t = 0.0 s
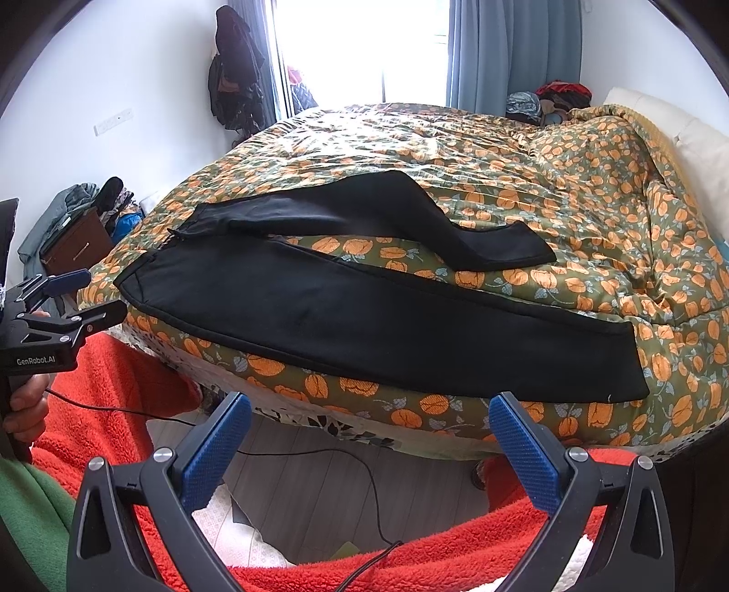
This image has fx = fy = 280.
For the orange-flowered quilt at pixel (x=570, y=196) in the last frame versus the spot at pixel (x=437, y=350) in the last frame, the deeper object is the orange-flowered quilt at pixel (x=570, y=196) in the last frame.
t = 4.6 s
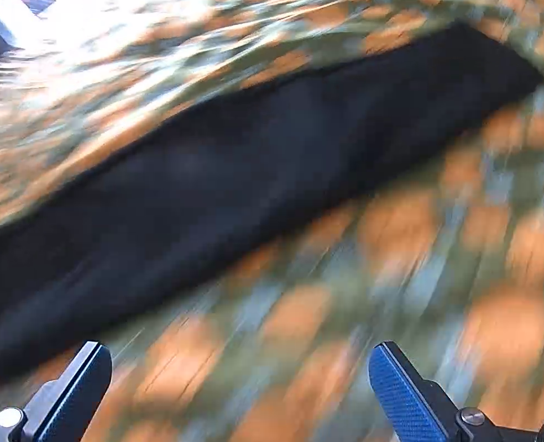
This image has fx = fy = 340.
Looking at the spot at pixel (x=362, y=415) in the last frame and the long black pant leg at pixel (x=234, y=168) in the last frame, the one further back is the long black pant leg at pixel (x=234, y=168) in the last frame.
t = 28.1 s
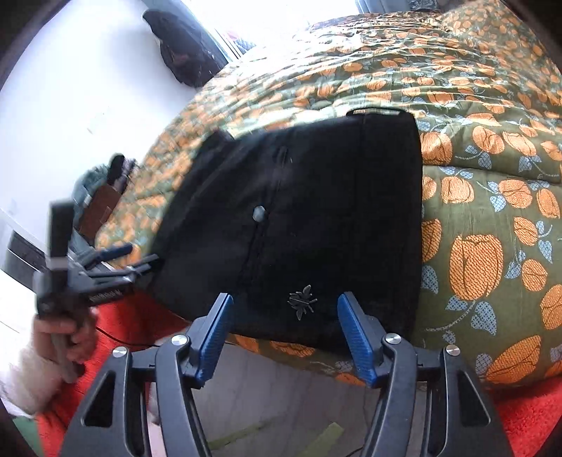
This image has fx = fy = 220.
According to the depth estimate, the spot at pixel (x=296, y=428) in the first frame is 0.731 meters from the camera.
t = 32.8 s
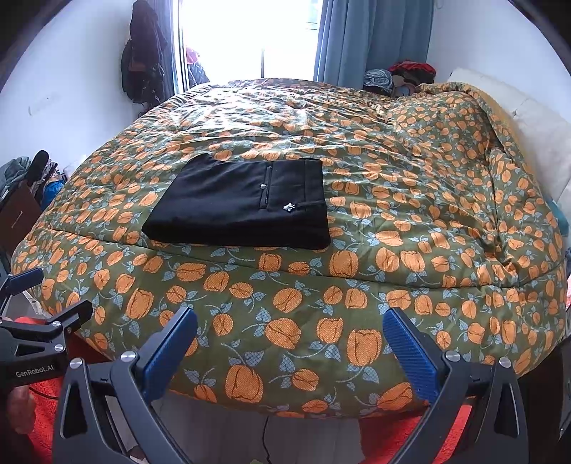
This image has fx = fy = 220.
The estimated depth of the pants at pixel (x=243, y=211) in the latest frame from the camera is 0.342 meters.
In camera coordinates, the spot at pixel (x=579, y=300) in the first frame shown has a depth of 0.348 meters.
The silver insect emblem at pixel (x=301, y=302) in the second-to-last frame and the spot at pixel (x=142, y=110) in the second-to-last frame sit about 2.481 meters from each other.
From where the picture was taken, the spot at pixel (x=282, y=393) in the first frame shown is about 0.332 meters away.
